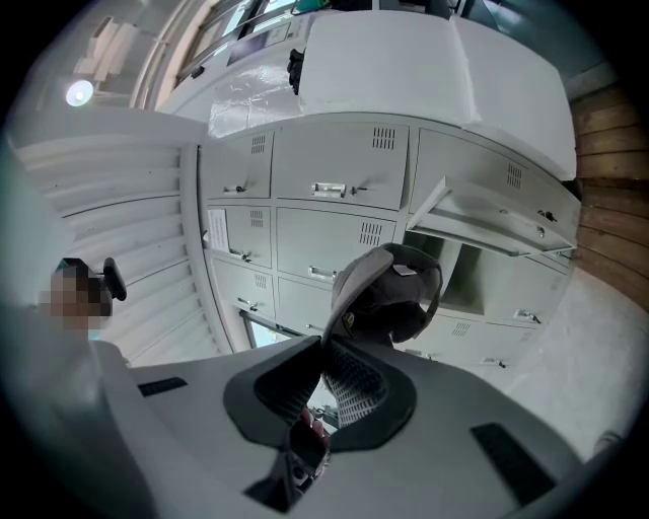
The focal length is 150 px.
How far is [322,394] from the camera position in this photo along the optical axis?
1.24 metres

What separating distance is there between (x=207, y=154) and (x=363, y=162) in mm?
744

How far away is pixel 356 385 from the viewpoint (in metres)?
0.07

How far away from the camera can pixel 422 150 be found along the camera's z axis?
1.096 feet

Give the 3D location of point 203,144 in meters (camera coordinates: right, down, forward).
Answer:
(-1.187, -1.122, 1.022)

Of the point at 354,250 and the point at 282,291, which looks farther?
the point at 282,291

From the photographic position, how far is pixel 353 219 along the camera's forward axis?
46.7 cm

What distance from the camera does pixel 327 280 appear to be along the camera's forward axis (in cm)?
56.8

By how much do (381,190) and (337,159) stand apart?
0.535ft

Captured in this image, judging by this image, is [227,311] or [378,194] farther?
[227,311]

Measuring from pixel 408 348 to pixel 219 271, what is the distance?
1.03m

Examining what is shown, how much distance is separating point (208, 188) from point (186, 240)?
1.22m

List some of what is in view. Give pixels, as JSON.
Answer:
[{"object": "cap", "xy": [390, 295]}]

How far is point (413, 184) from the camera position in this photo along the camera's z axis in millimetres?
378

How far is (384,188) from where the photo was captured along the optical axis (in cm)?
39.6

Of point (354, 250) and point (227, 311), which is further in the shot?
point (227, 311)

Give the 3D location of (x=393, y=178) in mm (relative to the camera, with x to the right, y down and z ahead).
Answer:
(190, -229, 380)

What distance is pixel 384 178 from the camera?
388 mm
